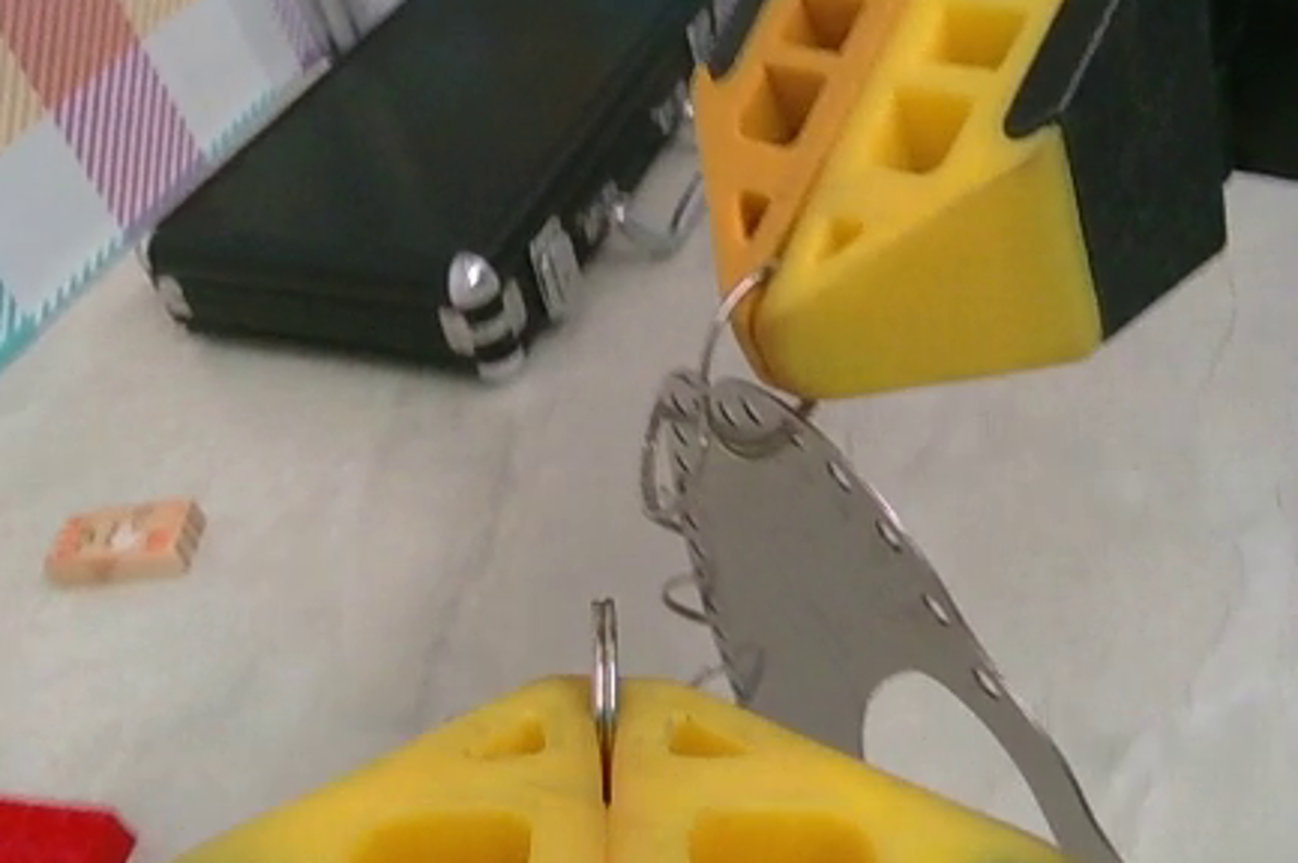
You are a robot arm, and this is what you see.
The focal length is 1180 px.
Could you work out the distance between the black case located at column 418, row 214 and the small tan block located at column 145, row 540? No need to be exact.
~7 inches
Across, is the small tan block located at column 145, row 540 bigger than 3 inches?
no
